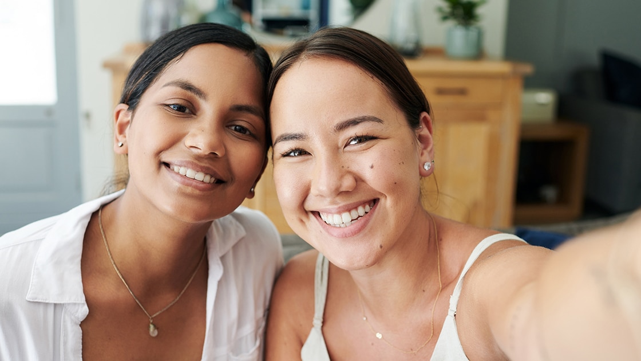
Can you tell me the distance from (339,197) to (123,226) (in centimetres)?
54

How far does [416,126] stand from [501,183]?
8.57ft

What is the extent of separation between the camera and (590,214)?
488cm

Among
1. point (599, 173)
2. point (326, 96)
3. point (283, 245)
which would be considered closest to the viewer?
point (326, 96)

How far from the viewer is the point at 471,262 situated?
4.01 ft

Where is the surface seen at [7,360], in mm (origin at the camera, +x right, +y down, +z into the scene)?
(-603, 346, 1189)

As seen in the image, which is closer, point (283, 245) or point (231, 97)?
point (231, 97)

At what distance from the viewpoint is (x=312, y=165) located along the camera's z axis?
1.20m

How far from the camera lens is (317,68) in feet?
4.00

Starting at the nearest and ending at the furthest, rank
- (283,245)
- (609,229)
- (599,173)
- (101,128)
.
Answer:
1. (609,229)
2. (283,245)
3. (101,128)
4. (599,173)

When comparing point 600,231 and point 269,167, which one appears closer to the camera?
point 600,231

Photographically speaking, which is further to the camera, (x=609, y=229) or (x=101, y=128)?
(x=101, y=128)

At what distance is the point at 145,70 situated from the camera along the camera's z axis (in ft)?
4.49

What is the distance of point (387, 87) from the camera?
1234mm

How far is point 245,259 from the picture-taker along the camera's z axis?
152 cm

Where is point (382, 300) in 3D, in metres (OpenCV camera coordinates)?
(0.14, 0.27, 1.37)

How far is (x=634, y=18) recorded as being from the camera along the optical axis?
5340mm

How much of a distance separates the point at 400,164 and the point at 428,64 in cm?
242

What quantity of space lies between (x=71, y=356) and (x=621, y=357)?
3.49 ft

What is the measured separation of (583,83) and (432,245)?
4.27 metres

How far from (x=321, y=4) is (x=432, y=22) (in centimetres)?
74

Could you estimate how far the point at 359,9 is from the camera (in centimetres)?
399

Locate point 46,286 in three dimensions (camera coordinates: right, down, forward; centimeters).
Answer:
(-54, 21, 122)
